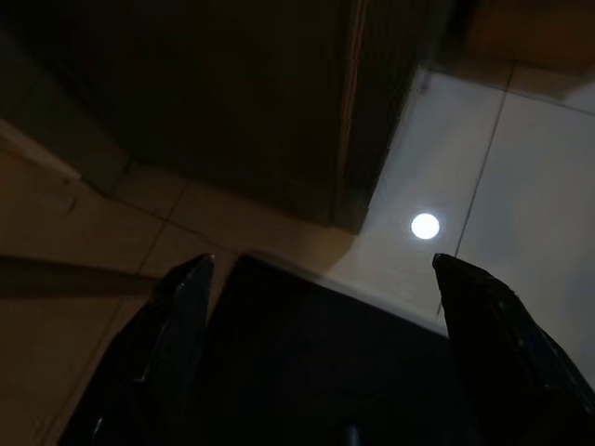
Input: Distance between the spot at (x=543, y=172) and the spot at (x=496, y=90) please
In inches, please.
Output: Around 8.8 inches, point to point.
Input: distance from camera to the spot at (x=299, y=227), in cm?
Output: Around 80.5 centimeters.
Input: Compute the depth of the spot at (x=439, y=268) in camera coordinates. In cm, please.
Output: About 10.9 centimeters from the camera.
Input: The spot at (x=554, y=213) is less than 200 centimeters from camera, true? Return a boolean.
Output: true
